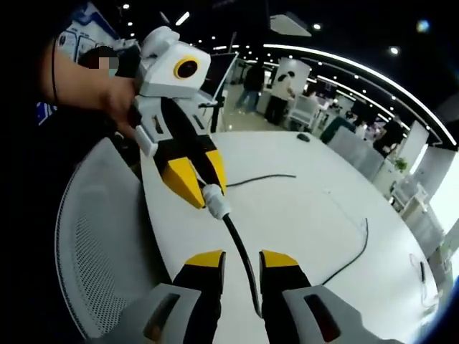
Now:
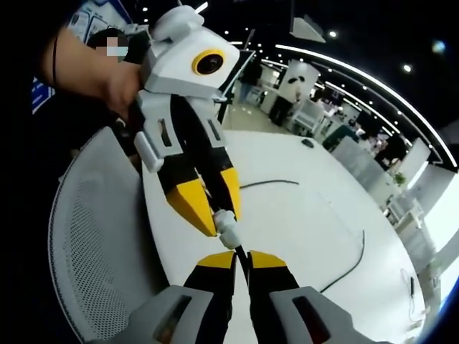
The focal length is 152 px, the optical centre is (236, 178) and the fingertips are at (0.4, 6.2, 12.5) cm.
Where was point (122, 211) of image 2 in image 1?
[125, 212]
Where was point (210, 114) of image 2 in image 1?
[194, 110]
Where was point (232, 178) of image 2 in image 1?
[217, 158]
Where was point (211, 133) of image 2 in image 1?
[196, 125]
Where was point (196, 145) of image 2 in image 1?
[184, 134]
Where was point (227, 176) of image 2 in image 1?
[212, 156]
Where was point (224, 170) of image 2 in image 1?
[208, 152]
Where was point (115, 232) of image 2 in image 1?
[119, 231]
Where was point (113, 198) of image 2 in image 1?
[116, 202]
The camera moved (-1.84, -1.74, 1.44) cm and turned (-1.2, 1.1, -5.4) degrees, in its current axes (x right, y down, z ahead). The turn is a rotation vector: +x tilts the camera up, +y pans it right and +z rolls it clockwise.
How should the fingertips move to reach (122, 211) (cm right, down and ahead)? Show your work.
In image 1: (125, 212)
Lens distortion: large, but it mostly cancels out here
Corrected for the turn = (125, 212) rotated by (1.2, -1.1, 5.4) degrees = (118, 198)
Shift in y = 198 − 211 = -13 px
Pixels from centre = 198 − 178 = 20 px
Depth = (focal length × move down − pixels from centre × move ahead) ÷ shift = (152 × (-1.74) − 20 × 1.44) ÷ (-13) = (-264.48 − 28.8) ÷ (-13) = -293.28 ÷ (-13) = 22.6 cm
Right of the camera ≈ -21.9 cm
Down from the camera ≈ 6.3 cm
From the fingertips = (right, down, depth) − fingertips = (-21.9, 6.3, 22.6) − (0.4, 6.2, 12.5) = (-22.3, 0.1, 10.1) cm
Between the fingers? no
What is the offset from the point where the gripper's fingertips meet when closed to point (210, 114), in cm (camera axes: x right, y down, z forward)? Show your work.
In image 1: (194, 110)
Lens distortion: too large to triangulate
Depth ≈ 14.3 cm
Right of the camera ≈ -2.6 cm
Down from the camera ≈ -6.5 cm
From the fingertips = (right, down, depth) − fingertips = (-2.6, -6.5, 14.3) − (0.4, 6.2, 12.5) = (-3.0, -12.7, 1.8) cm
Between the fingers? no
